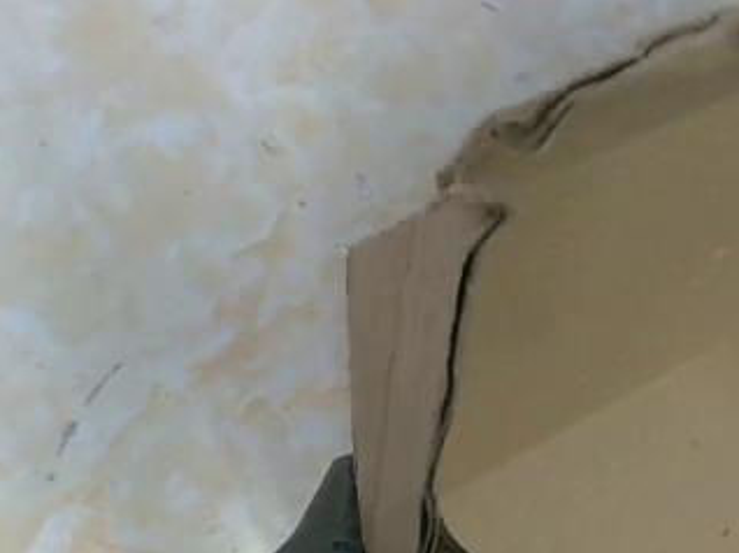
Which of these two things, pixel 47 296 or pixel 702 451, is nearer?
pixel 47 296

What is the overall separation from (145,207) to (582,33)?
188mm

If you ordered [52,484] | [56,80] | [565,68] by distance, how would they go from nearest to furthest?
[52,484]
[56,80]
[565,68]

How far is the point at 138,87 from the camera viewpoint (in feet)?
1.132

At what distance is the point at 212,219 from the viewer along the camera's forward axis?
34.2 centimetres

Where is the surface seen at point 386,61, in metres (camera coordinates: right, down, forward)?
(0.007, -0.083, 0.362)

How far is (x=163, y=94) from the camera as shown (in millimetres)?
346

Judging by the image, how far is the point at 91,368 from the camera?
1.072ft

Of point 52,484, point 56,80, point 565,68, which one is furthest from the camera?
point 565,68

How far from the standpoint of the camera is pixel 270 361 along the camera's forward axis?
1.106 feet

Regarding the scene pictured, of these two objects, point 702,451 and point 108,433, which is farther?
point 702,451

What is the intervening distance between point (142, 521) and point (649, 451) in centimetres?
19.8

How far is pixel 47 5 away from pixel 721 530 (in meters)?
0.329

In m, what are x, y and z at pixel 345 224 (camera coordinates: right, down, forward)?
(-0.009, -0.019, 0.350)

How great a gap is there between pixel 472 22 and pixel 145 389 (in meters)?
0.191

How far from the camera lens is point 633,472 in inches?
13.91

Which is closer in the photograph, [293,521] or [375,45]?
[293,521]

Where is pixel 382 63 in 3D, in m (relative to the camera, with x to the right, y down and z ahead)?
(0.005, -0.082, 0.362)

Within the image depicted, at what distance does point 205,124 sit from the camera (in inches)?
13.65

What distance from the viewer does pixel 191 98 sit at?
0.348m

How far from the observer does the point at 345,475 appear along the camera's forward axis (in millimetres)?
136

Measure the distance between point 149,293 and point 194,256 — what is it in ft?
0.069

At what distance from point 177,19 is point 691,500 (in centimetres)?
27.4
